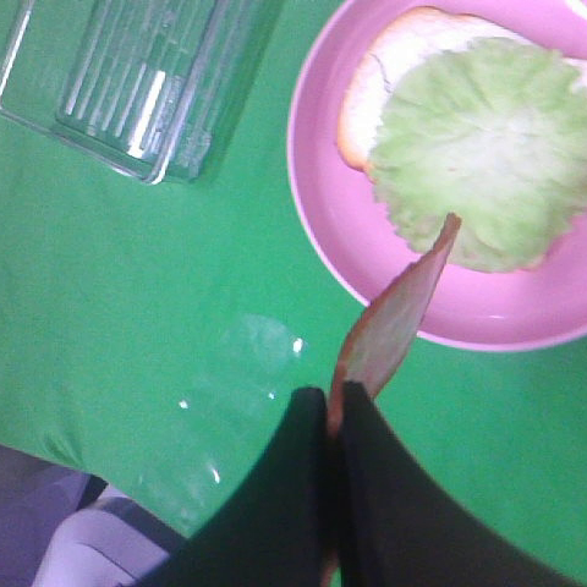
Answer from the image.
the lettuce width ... 11.6 cm
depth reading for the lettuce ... 30.9 cm
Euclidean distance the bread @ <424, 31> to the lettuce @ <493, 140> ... 7.1 cm
